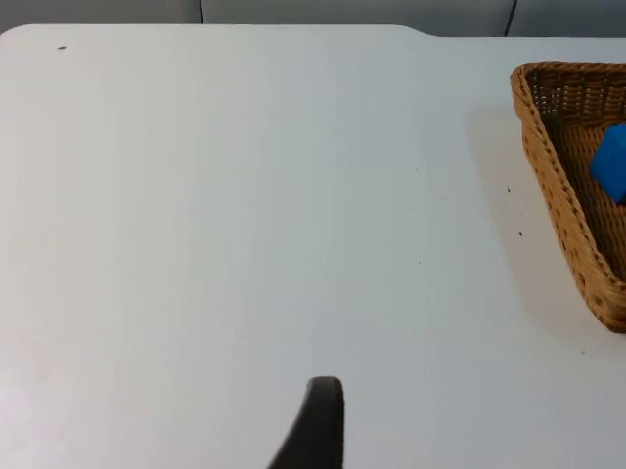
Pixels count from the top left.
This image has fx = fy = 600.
> 14 inches — is the spot at pixel (227,33) closer than that to the camera? (yes/no)
No
> Is the spot at pixel (294,372) out past 10 inches from the camera? (yes/no)
Yes
> Tell me the distance from the viewpoint to the spot at pixel (113,102).
25.3 inches
